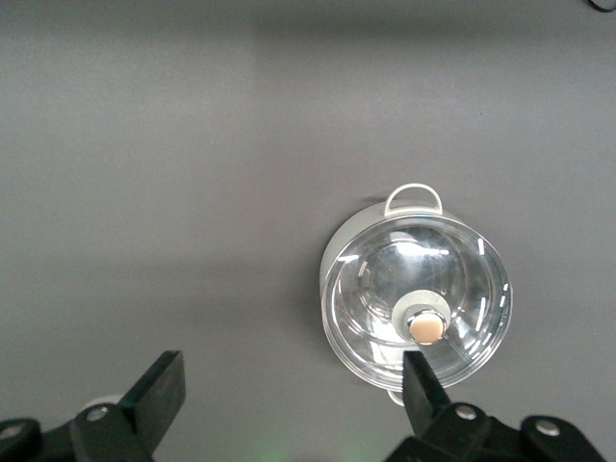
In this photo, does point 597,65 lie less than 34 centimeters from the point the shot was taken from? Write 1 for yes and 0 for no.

0

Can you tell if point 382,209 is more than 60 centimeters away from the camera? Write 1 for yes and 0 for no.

0

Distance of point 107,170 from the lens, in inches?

22.7 inches

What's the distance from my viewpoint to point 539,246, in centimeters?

57.9 centimeters

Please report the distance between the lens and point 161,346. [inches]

24.9 inches

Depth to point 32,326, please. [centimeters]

63.3 centimeters

